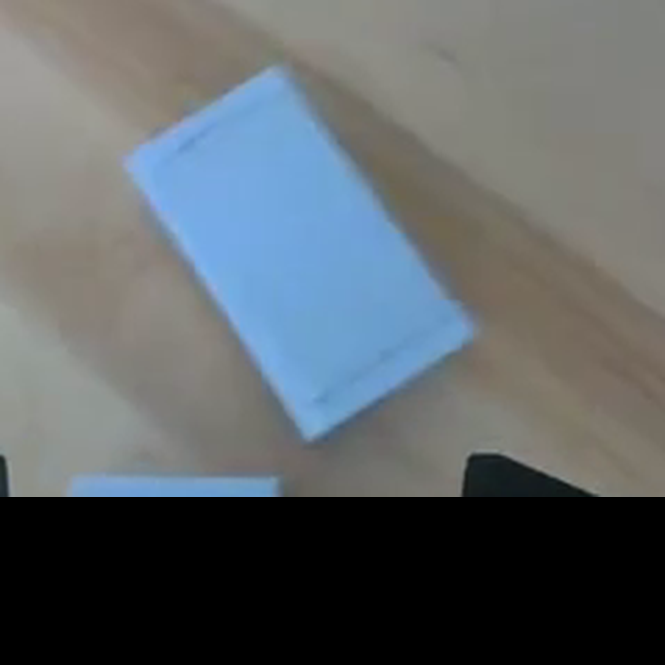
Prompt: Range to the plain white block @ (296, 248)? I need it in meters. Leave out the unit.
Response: 0.157

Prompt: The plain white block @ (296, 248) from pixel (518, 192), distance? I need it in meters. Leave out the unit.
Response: 0.050

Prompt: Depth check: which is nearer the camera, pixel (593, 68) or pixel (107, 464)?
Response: pixel (107, 464)

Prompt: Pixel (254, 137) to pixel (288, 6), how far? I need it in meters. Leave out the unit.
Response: 0.040

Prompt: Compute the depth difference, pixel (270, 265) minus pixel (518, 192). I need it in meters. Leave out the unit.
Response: -0.027

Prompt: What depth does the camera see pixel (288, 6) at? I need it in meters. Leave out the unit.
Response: 0.189

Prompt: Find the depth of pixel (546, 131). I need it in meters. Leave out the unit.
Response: 0.188

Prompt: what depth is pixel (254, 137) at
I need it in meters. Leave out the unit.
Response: 0.162

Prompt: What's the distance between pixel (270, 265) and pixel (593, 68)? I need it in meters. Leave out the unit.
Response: 0.081

